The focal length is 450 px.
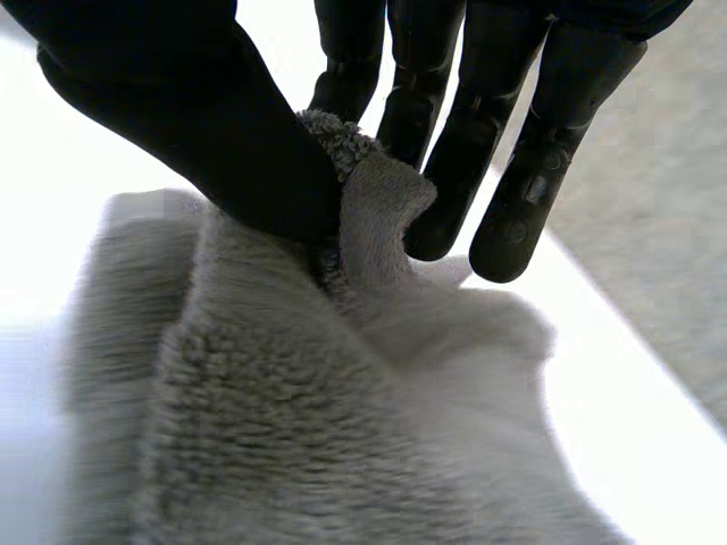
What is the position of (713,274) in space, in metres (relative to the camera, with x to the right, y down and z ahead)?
(0.399, 0.006, 0.499)

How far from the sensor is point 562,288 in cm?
52.9

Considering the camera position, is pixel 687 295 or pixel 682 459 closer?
pixel 682 459

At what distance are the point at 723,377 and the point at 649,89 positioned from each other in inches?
14.66

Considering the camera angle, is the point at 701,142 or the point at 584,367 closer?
the point at 584,367

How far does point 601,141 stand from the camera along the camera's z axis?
2.051 ft

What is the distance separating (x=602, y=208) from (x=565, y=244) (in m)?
0.069

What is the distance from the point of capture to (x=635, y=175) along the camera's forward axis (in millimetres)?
582

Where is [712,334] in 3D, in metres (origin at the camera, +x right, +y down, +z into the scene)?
(0.391, 0.073, 0.490)

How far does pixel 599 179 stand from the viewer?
61.8 cm

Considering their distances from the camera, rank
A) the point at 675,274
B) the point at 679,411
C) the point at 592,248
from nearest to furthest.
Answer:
1. the point at 679,411
2. the point at 675,274
3. the point at 592,248

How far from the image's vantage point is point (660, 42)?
0.589 metres

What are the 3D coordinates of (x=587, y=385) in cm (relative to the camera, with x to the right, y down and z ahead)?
(20.3, 10.4, 39.5)

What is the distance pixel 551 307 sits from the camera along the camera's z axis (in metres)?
0.473

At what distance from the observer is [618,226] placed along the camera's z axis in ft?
1.929

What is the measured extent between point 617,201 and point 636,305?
142 millimetres

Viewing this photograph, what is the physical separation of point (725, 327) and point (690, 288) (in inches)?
2.10

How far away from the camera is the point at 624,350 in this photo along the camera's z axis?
0.491 m

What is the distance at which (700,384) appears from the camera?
490 millimetres

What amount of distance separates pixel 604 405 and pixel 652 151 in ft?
1.207

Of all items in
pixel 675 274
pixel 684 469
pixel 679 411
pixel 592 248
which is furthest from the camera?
pixel 592 248

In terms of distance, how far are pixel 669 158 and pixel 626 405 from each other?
33.6 cm
